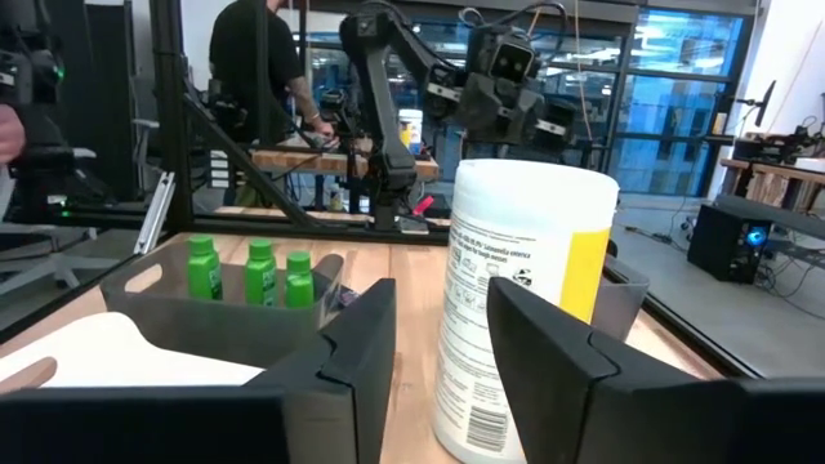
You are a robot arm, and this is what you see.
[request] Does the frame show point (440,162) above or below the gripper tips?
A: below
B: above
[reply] B
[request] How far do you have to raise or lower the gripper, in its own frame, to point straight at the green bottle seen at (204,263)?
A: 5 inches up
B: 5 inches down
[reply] B
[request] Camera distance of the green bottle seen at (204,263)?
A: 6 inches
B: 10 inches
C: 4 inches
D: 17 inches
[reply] D
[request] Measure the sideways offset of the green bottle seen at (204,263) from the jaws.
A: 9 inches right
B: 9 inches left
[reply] B
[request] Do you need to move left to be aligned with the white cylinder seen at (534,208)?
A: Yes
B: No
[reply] B
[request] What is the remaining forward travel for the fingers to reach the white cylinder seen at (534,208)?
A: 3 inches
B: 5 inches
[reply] B
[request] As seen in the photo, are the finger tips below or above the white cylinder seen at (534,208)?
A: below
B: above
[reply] A
